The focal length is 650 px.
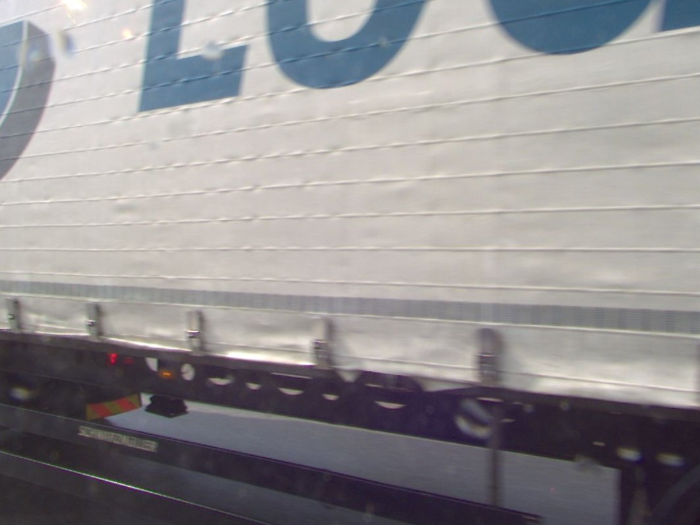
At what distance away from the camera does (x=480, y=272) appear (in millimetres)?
1756

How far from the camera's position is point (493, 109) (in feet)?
5.98

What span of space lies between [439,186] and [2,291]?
212 cm

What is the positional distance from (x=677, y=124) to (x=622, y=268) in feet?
1.12

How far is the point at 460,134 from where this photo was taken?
1854 millimetres

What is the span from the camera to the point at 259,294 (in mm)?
2111

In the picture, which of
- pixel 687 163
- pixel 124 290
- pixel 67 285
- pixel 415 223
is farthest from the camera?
pixel 67 285

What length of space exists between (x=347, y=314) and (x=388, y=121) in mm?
580

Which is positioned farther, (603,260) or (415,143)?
(415,143)

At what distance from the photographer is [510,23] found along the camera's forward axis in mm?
1760

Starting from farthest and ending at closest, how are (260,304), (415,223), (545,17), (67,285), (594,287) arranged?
(67,285) → (260,304) → (415,223) → (545,17) → (594,287)

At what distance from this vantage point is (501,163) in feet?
5.78

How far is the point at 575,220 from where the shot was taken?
5.22 feet

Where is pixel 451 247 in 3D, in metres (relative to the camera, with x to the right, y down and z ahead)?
(0.28, -0.04, 1.80)

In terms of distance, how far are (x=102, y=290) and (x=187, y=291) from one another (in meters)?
0.41

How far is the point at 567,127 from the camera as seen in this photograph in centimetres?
172

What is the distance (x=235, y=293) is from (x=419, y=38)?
3.16 ft

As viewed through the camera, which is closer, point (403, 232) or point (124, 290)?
point (403, 232)

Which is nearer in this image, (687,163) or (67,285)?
(687,163)

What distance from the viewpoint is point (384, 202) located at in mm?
1973

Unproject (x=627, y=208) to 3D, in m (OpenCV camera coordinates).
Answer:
(0.65, -0.12, 1.53)

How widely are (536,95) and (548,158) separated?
0.56ft

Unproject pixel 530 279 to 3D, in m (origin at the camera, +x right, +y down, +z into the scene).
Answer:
(0.46, 0.04, 1.67)
